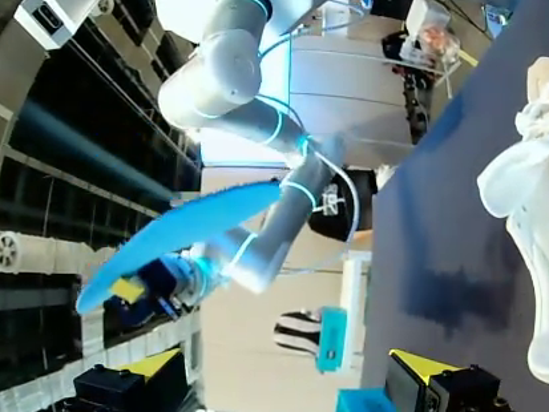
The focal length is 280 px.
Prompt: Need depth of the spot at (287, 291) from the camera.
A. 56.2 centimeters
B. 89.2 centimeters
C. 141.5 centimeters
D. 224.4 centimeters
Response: D.

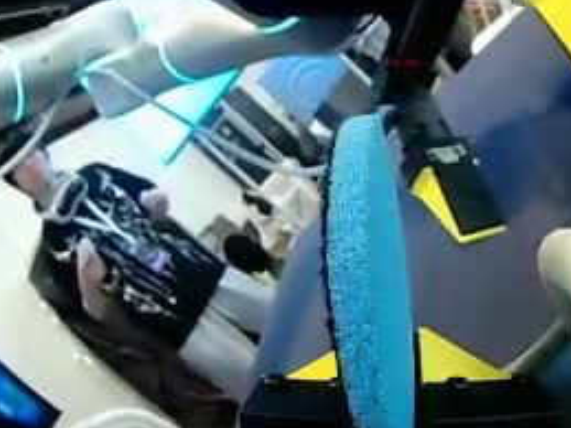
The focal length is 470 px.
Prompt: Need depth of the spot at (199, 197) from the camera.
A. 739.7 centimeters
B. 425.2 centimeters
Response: B.

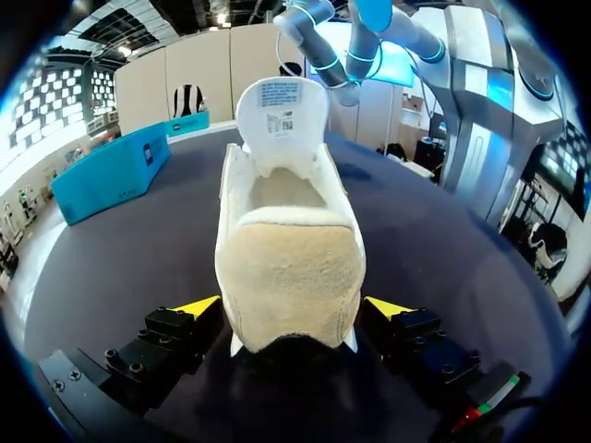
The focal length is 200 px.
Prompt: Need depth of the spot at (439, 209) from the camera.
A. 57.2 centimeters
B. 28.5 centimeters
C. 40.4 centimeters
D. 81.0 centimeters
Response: B.

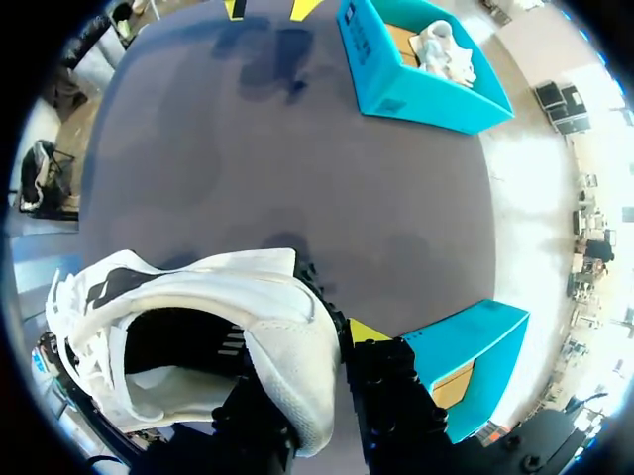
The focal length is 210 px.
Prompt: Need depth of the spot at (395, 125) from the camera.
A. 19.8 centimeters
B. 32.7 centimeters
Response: B.

